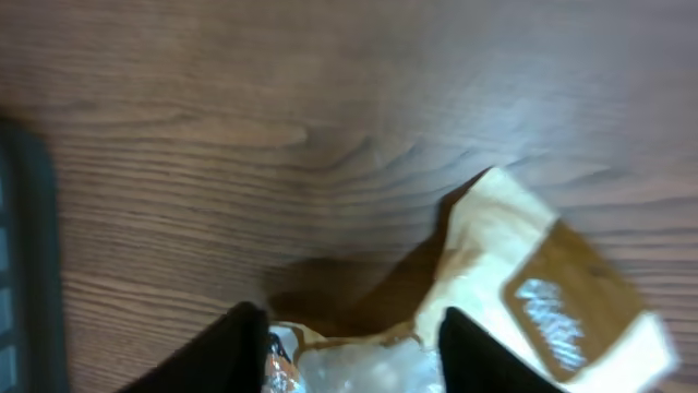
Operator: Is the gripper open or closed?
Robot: At least partly open
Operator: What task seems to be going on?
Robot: Picking up a packet
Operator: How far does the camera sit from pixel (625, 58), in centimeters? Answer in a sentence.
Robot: Pixel (625, 58) lies at roughly 19.2 centimeters from the camera.
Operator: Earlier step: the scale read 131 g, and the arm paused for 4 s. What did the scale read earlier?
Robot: The scale read 131 g.
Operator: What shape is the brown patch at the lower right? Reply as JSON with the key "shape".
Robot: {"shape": "rectangle"}
